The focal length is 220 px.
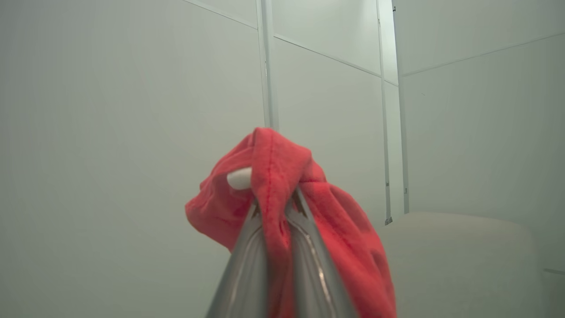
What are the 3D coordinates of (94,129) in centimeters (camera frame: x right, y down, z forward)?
(-40.9, -5.1, 45.8)

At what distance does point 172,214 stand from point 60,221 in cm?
21.9

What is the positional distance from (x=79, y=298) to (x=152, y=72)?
20.94 inches

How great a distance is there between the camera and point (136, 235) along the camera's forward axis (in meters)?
0.503

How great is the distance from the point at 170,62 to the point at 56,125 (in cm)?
28.1

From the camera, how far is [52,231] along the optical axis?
1.353ft

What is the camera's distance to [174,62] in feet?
1.830

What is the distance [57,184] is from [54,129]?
113 mm

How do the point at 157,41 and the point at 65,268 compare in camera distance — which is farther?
the point at 157,41

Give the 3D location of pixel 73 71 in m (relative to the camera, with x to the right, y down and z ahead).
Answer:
(-0.439, -0.172, 0.433)

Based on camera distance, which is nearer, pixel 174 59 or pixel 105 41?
pixel 105 41

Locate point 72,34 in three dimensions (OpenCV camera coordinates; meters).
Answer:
(-0.446, -0.253, 0.431)

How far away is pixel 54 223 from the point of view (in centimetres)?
41.4

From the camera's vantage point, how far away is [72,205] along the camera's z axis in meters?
0.434

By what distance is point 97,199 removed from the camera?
46.1 centimetres

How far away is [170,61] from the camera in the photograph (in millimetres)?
551

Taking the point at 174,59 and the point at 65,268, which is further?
the point at 174,59

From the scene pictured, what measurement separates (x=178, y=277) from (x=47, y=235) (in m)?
0.295

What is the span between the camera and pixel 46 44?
41.4 cm

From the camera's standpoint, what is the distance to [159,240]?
532 millimetres

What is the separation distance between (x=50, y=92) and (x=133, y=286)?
0.462 metres
